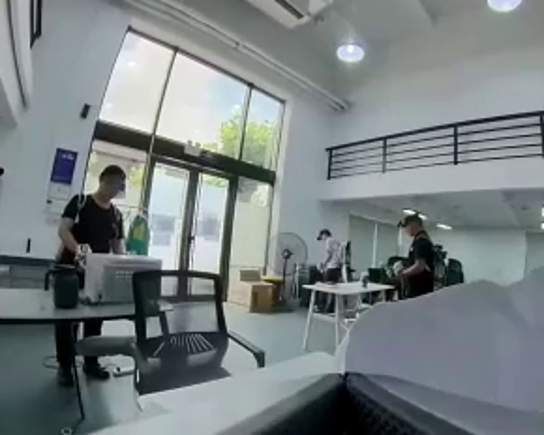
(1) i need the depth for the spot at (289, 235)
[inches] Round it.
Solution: 233 inches
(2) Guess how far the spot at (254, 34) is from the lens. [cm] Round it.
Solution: 569 centimeters
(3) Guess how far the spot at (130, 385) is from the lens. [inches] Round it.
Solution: 87 inches
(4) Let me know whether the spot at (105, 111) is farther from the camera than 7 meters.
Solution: no
